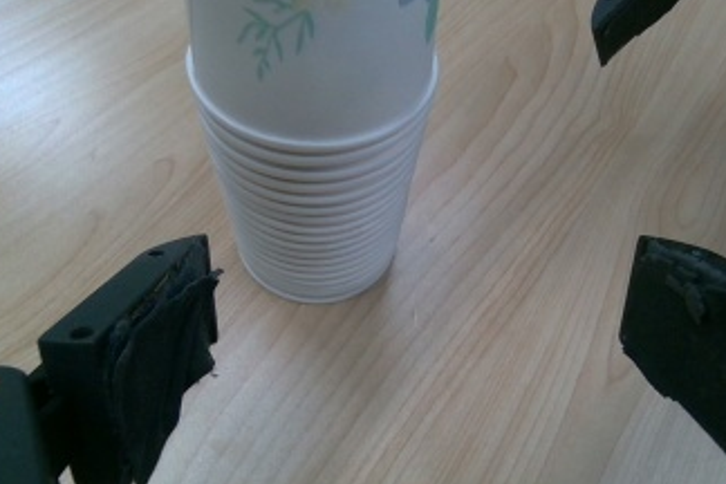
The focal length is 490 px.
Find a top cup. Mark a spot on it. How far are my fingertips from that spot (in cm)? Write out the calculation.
Where the fingertips would meet: at (413, 262), depth ≈ 11.2 cm
Top cup: at (312, 52), depth ≈ 10.5 cm
Ahead = object depth − fingertip depth = 10.5 − 11.2 = -0.7 cm
Right of the fingertips ≈ -2.2 cm
Down from the fingertips ≈ -4.6 cm
Straight-line distance = √(ahead² + right² + down²) = √((-0.7)² + (-2.2)² + (-4.6)²) = 5.1 cm
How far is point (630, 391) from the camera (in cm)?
19.5
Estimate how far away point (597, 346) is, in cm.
20.4
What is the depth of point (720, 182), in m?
0.258
